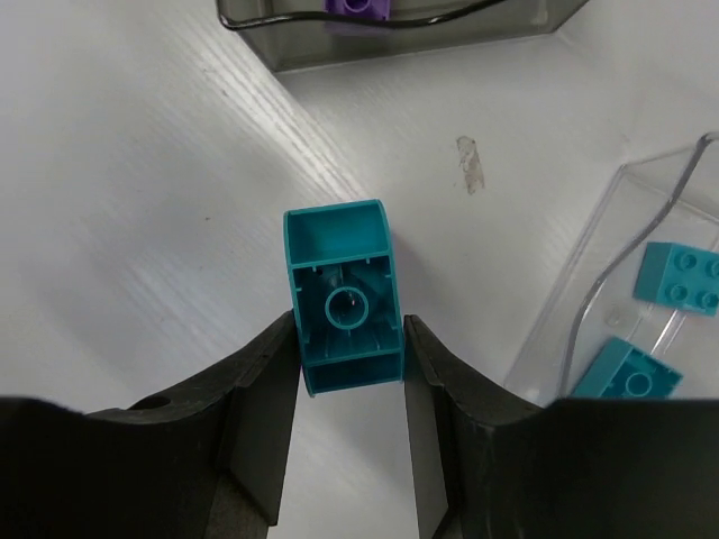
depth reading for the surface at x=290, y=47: 19.8 cm
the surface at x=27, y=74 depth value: 23.3 cm
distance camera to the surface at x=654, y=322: 24.2 cm
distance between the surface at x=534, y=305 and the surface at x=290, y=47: 18.0 cm
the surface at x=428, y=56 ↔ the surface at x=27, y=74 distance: 21.3 cm
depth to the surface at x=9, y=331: 25.0 cm
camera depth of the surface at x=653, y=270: 22.7 cm
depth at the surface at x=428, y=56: 22.8 cm
